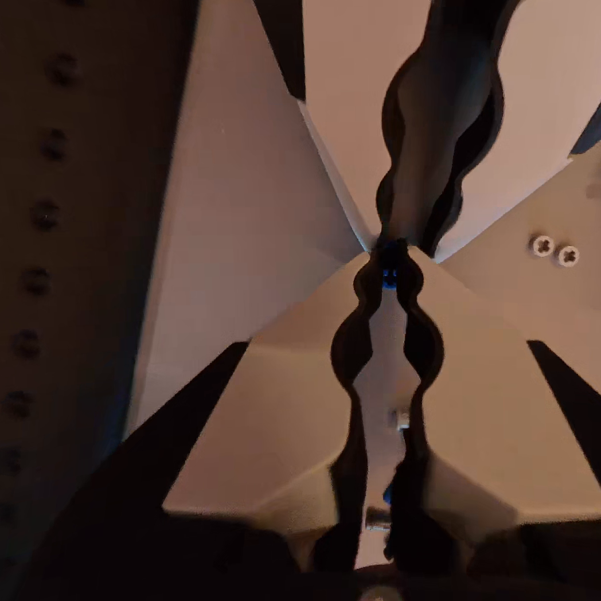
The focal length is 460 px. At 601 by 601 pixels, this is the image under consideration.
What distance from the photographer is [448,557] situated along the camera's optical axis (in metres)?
0.18

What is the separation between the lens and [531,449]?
0.07 metres

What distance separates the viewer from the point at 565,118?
9.2cm

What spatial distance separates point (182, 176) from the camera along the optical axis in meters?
0.17

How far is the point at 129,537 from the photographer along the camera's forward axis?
0.07 m

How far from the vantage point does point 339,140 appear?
0.11 metres

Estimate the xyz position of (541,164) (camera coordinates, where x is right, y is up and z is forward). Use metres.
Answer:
(0.059, 0.033, 0.102)

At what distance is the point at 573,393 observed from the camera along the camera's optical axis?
0.07 meters

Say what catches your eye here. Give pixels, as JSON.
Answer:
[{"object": "pin", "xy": [389, 273]}]

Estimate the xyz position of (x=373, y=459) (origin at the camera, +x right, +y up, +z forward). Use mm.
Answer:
(32, -63, 182)

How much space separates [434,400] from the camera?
0.255 feet
